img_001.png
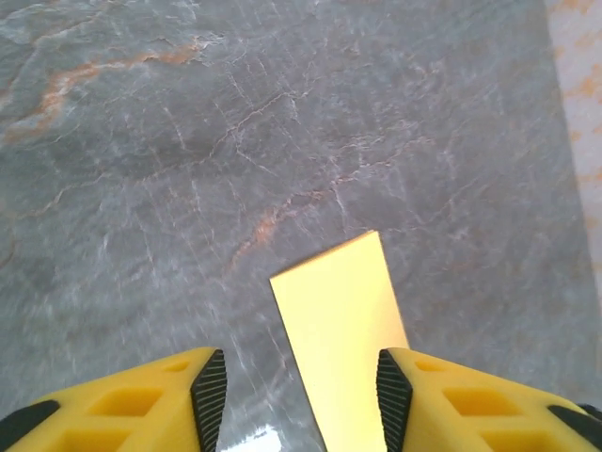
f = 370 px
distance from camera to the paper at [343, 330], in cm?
Approximately 23.3 cm.
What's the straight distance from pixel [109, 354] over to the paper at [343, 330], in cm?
Approximately 13.4 cm.
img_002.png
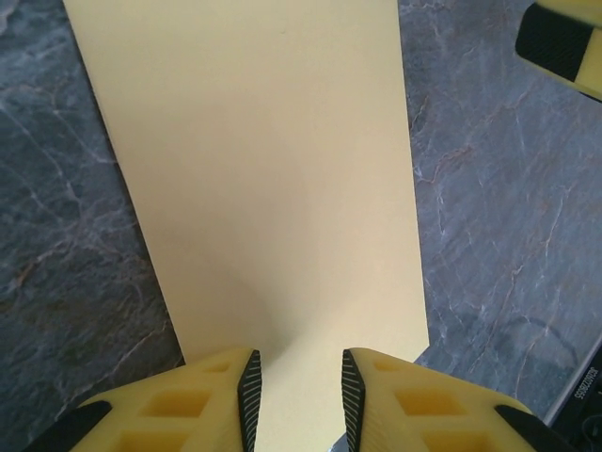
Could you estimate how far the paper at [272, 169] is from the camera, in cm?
Approximately 9.6 cm.
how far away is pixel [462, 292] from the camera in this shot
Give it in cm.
Approximately 16.9 cm.
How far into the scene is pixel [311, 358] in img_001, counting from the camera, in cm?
Approximately 21.5 cm.
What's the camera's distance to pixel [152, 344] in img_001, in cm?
Approximately 16.4 cm.
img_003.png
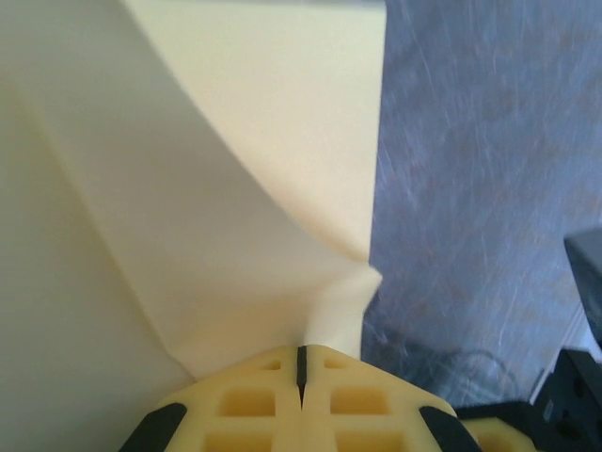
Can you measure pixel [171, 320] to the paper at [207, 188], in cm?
Approximately 2.6 cm.
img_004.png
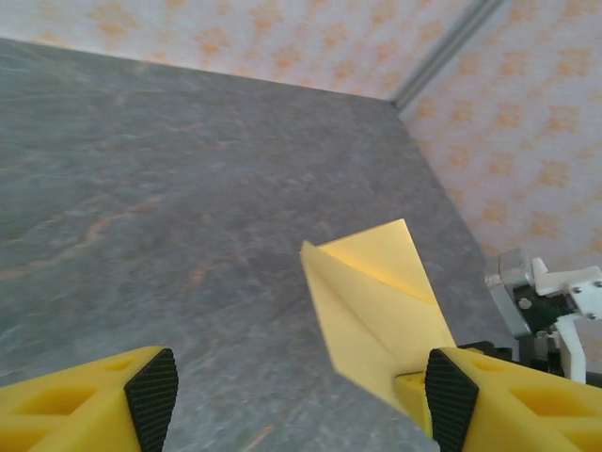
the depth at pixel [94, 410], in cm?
Approximately 6.2 cm.
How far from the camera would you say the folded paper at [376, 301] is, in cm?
Approximately 25.5 cm.
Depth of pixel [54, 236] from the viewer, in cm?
Approximately 35.3 cm.
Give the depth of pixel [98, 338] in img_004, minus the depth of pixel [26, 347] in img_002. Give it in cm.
25.9 cm.
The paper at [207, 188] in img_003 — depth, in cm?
Approximately 6.9 cm.
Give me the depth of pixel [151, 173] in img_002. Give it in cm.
Approximately 7.7 cm.
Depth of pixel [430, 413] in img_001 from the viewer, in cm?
Approximately 6.2 cm.
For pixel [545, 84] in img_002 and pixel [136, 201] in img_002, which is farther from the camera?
Pixel [545, 84] in img_002.
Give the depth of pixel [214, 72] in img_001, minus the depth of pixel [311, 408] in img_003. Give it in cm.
13.7 cm.
